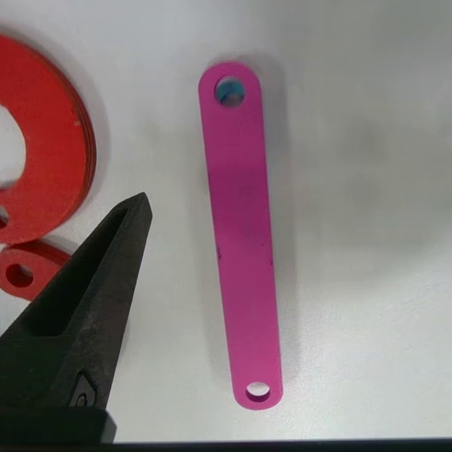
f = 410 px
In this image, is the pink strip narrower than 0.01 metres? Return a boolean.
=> false
